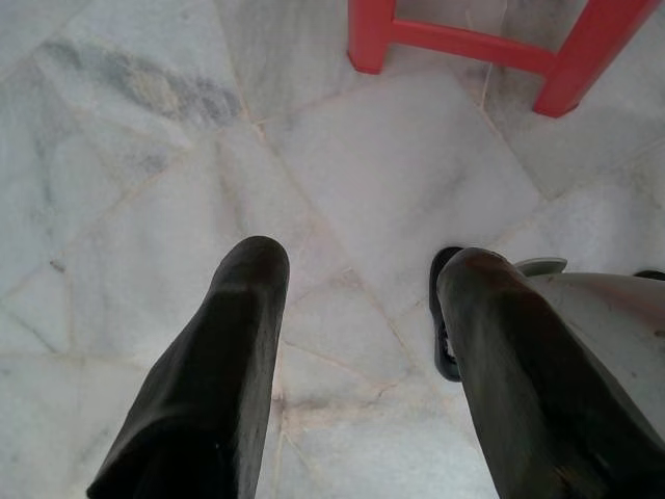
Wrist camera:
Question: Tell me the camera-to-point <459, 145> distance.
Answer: about 24.5 inches

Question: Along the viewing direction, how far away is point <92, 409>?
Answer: about 28.6 inches

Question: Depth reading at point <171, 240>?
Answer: about 27.3 inches

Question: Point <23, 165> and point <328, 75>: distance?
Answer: about 22.0 inches

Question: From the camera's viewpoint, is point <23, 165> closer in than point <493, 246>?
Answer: no

